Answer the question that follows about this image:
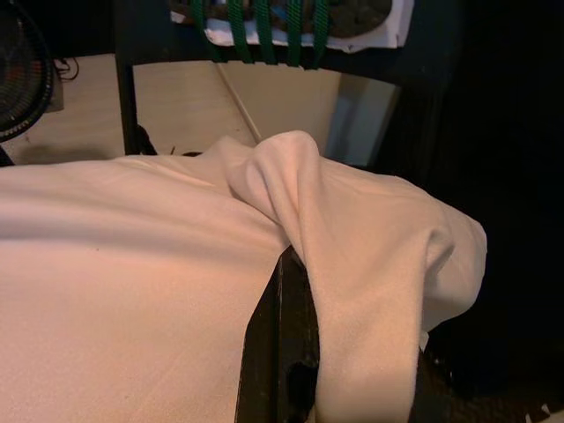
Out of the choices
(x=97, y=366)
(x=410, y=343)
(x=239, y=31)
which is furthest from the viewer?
(x=239, y=31)

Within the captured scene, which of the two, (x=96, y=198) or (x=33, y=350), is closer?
(x=33, y=350)

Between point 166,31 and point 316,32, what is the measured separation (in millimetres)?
189

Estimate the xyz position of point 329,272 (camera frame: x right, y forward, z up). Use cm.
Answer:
(1.0, 7.7, -1.4)

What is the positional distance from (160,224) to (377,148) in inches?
32.08

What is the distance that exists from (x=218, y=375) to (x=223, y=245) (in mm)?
44

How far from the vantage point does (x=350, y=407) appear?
62 mm

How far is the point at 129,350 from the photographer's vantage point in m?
0.095

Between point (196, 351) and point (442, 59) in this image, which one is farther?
point (442, 59)

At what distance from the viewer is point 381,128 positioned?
85.5cm

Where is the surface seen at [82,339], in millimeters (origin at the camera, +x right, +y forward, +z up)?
(-55, 96, -36)

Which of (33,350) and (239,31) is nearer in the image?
(33,350)

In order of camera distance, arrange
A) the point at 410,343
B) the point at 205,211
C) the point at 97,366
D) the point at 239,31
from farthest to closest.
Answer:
the point at 239,31 > the point at 205,211 > the point at 97,366 > the point at 410,343

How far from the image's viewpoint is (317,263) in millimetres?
79

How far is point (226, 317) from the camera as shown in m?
0.103

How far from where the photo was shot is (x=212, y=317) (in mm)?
102

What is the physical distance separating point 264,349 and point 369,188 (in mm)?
78

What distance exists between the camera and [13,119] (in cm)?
74.5

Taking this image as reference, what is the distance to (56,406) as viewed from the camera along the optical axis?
0.085 metres

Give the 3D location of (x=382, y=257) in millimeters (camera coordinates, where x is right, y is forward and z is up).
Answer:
(23, 82, -12)

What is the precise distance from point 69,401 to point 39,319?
27 mm

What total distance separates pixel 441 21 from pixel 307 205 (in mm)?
467

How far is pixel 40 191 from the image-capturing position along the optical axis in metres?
0.138
